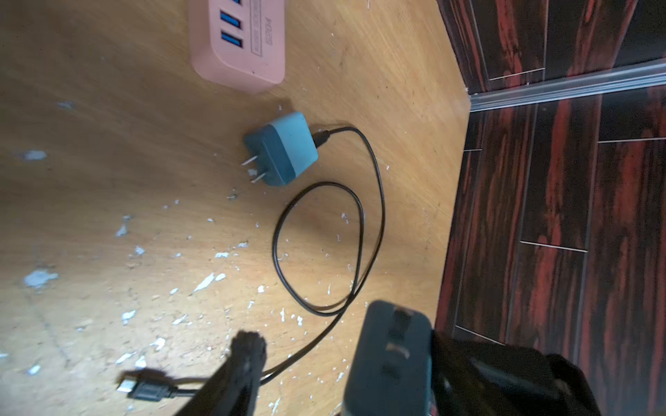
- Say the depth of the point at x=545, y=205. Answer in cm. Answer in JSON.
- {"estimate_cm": 53.4}
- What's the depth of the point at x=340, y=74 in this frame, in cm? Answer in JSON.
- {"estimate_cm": 24.5}
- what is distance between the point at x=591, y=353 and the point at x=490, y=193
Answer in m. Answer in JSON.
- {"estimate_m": 0.351}
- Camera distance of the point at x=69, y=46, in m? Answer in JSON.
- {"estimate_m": 0.108}
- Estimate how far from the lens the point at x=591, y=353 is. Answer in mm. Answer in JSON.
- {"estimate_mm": 444}
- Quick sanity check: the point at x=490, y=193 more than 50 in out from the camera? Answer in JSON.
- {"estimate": false}
